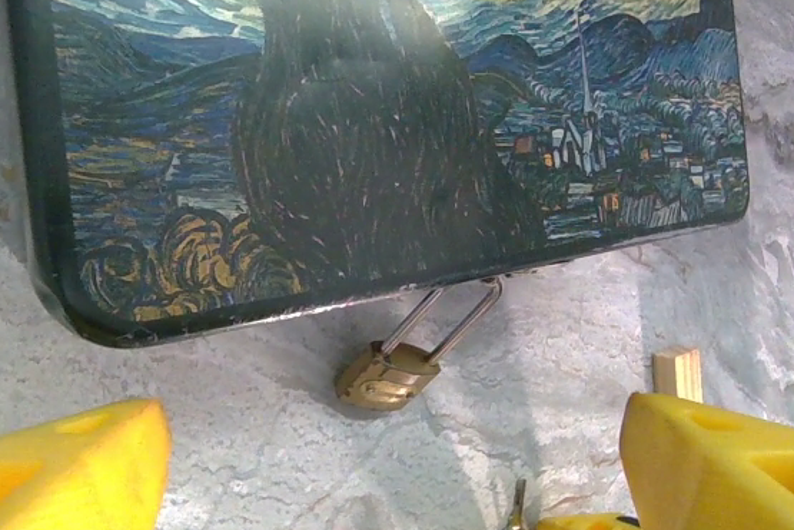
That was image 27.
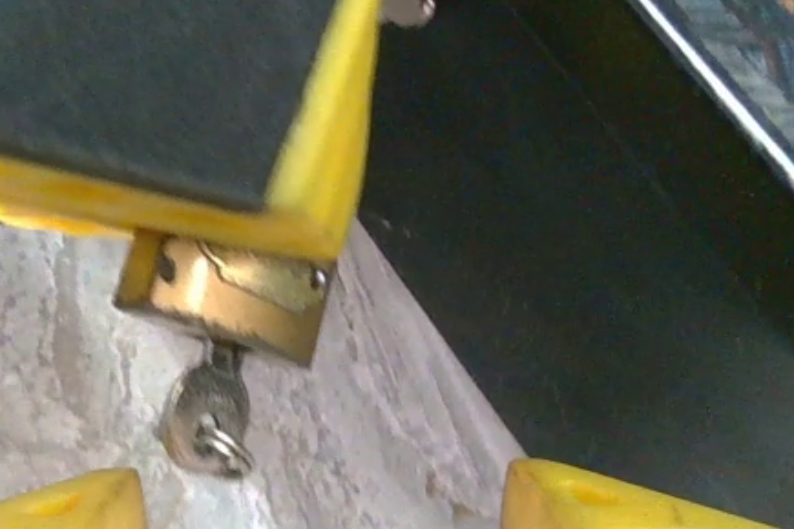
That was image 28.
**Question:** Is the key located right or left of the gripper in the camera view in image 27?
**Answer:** Right

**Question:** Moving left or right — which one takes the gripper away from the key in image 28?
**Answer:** Right

